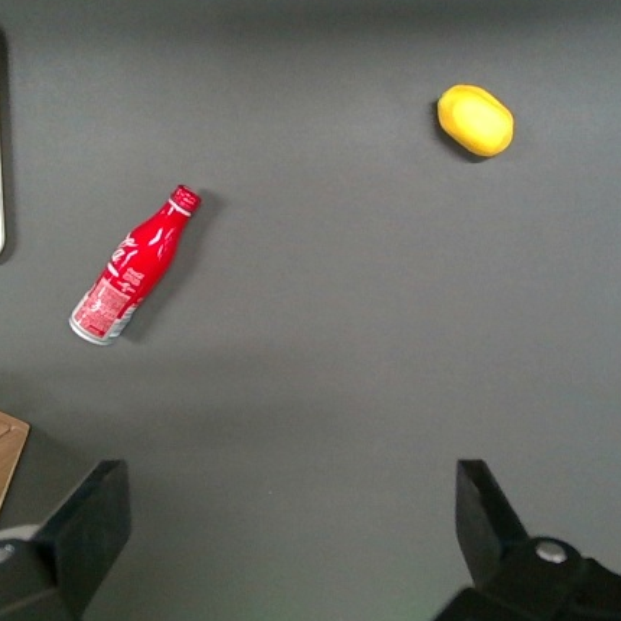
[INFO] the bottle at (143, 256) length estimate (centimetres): 18.8
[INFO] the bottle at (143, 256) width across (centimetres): 5.2
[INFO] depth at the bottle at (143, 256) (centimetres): 55.9
